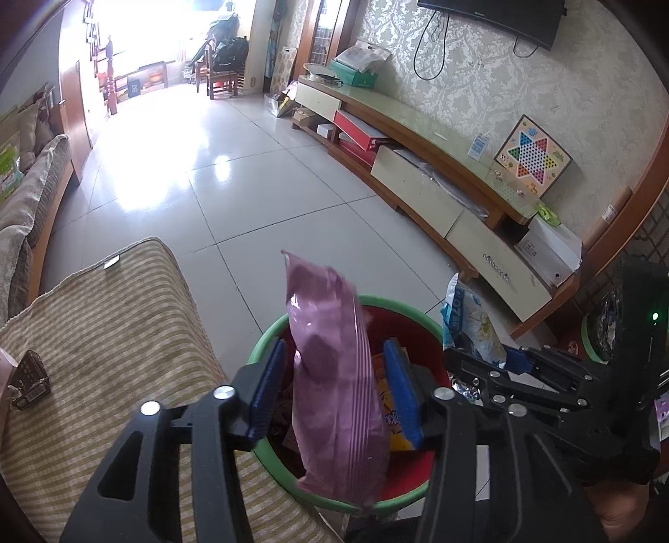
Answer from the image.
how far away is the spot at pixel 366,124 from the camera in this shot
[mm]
1068 millimeters
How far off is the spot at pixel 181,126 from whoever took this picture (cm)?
143.3 centimeters
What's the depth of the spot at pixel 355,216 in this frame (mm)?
1076 millimeters
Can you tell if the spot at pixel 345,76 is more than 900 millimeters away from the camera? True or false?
true
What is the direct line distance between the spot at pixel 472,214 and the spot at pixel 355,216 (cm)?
48.7 centimeters
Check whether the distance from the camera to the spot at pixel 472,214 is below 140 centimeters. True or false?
true
